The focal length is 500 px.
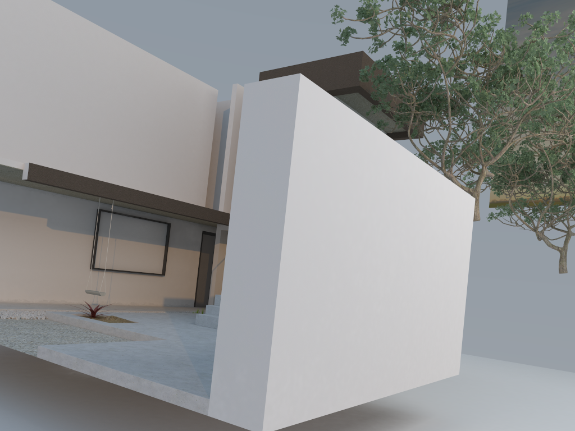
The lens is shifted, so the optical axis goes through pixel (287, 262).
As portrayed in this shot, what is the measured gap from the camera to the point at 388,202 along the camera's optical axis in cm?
448

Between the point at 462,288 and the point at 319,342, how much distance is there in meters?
3.45

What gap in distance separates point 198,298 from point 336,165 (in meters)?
10.0

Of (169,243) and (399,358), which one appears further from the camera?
(169,243)

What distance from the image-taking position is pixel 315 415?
3.69 metres

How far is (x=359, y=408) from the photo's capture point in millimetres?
6775

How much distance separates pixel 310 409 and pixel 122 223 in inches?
338

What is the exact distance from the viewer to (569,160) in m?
13.6

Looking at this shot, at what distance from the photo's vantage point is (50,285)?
9.83 metres

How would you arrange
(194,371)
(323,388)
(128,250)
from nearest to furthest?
(323,388), (194,371), (128,250)

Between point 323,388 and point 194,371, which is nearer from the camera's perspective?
point 323,388

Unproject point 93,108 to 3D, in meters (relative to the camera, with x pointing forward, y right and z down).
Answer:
(10.33, -4.04, -3.22)

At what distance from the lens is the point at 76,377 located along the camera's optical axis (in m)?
6.83

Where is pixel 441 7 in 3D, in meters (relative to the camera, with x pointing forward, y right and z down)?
(7.09, 2.20, -3.64)

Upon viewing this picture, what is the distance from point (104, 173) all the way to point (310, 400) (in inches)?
340

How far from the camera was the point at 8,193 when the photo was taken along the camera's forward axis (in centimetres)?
907

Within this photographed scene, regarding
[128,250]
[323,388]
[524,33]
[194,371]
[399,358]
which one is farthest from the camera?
[524,33]

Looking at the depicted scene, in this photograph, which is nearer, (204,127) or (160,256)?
(160,256)

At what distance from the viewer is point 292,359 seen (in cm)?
340

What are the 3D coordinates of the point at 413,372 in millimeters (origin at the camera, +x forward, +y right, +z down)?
(5223, 1322, 1166)

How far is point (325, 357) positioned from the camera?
12.3 ft

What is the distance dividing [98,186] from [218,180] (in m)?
5.69

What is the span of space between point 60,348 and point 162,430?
50.6 inches
